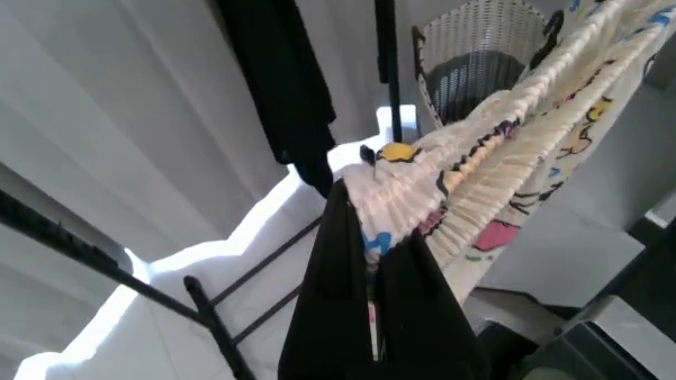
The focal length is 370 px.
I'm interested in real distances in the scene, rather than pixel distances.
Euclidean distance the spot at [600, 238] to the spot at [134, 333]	132.9 cm
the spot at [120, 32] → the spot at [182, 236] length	60.8 cm
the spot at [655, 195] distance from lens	103.6 cm
